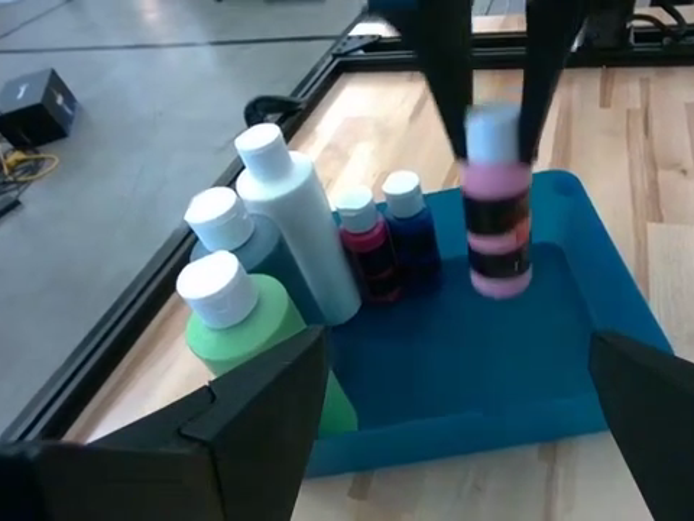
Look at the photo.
Sweeping your gaze from the left side of the picture, which of the small red bottle seen at <367, 249> or the pink paint bottle seen at <496, 217> would you notice earlier?
[1] the small red bottle
[2] the pink paint bottle
1
Which way should I push the pink paint bottle seen at <496, 217> to get it closer to the small red bottle seen at <367, 249>: right or left, from the camera's view?
[1] right
[2] left
2
In a camera coordinate system whose z axis points into the scene, would the pink paint bottle seen at <496, 217> sit at a higher z than the small red bottle seen at <367, 249>?
[1] no
[2] yes
1
In a depth map coloured red for near and blue for far, would the small red bottle seen at <367, 249> be bluer than the pink paint bottle seen at <496, 217>?
[1] yes
[2] no
1
